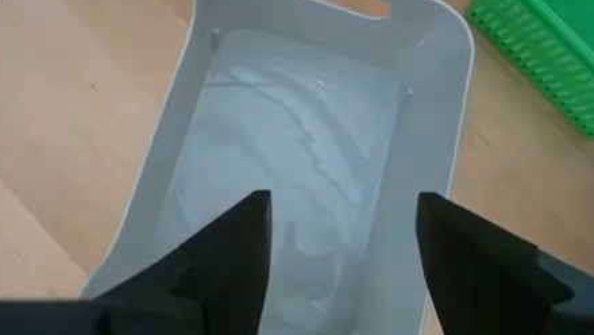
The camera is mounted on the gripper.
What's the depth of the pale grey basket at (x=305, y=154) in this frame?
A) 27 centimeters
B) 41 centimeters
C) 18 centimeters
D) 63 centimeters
A
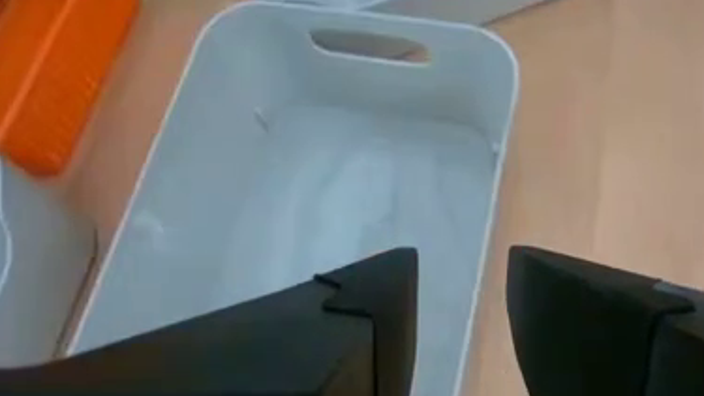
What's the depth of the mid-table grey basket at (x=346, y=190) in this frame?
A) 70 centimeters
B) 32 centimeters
B
